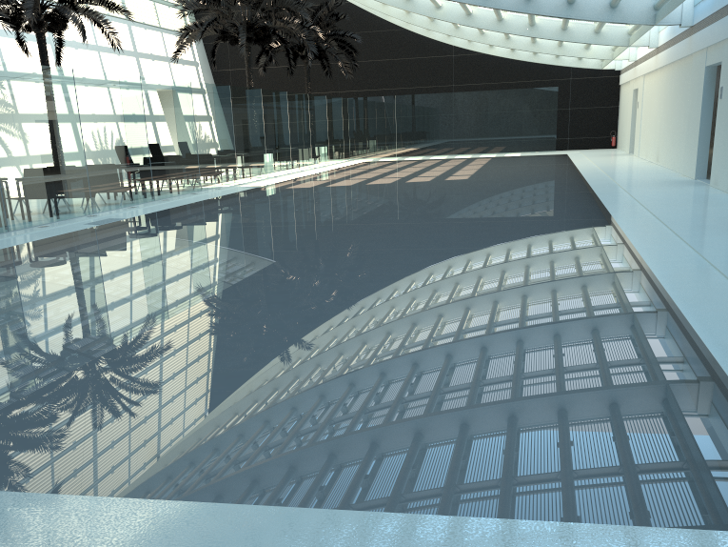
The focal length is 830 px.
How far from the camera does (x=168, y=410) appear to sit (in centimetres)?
452

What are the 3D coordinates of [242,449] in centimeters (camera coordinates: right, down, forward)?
(-58, 83, 389)

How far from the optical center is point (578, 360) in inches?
204

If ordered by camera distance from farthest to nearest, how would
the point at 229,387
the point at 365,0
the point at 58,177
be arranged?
the point at 365,0
the point at 58,177
the point at 229,387

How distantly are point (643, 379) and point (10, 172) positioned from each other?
12266mm

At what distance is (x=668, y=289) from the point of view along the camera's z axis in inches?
287

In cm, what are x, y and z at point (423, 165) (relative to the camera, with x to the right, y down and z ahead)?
(218, -392, 3209)

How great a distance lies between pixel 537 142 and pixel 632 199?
23.6 metres

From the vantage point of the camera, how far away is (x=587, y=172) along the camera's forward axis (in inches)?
916

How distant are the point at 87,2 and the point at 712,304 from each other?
68.4 feet

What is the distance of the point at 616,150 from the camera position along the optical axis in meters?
37.0

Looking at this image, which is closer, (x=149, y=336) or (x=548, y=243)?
(x=149, y=336)

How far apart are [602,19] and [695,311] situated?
51.1 ft

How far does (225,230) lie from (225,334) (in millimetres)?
7276

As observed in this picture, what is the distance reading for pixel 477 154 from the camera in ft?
127

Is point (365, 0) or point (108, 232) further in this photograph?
point (365, 0)

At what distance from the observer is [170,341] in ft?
20.1

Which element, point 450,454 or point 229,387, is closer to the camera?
point 450,454

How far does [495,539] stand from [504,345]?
284 centimetres

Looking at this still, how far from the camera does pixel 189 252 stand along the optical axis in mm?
10984

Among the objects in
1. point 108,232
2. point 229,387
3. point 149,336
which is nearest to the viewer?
point 229,387

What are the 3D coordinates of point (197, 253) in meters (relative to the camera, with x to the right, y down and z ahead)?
(-2.13, -0.24, 10.77)

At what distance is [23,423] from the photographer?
4.39 meters
